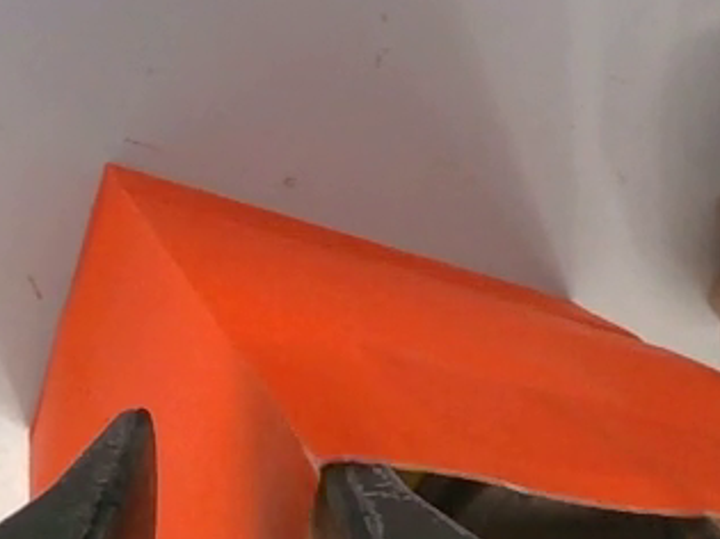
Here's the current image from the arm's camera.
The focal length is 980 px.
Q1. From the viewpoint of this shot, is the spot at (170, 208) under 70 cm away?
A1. yes

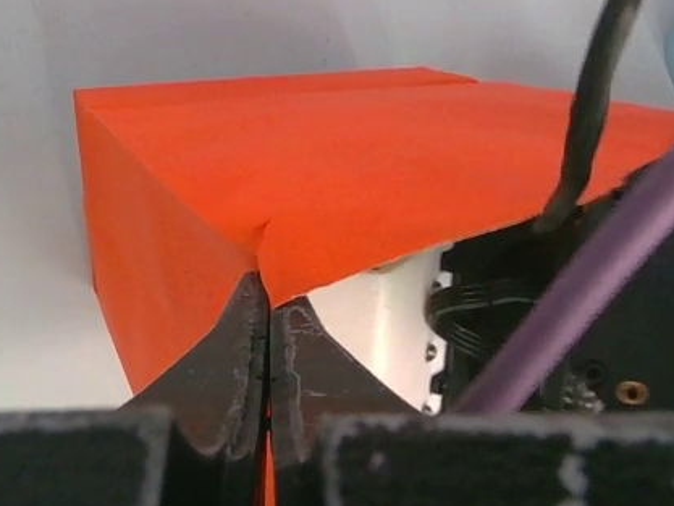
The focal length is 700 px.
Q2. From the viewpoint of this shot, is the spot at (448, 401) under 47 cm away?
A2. yes

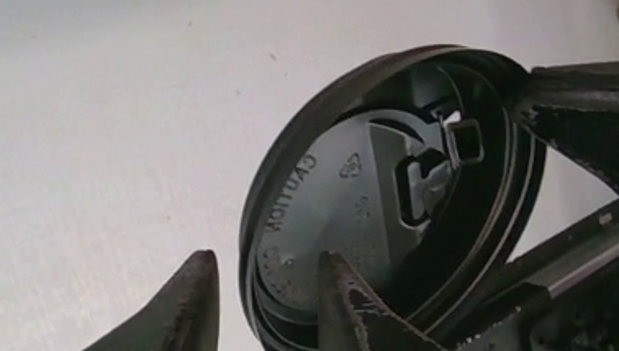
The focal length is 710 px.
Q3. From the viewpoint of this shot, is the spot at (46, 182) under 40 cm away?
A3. yes

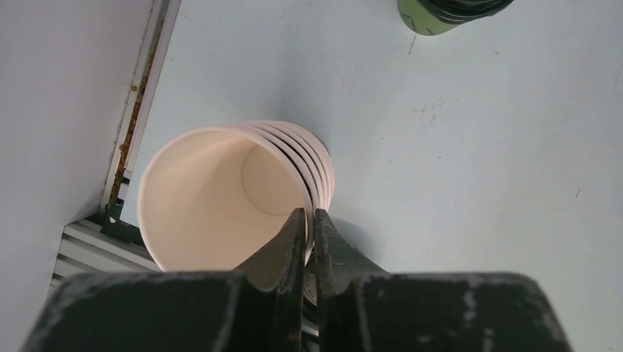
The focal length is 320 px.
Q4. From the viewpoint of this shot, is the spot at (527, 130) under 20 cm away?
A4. no

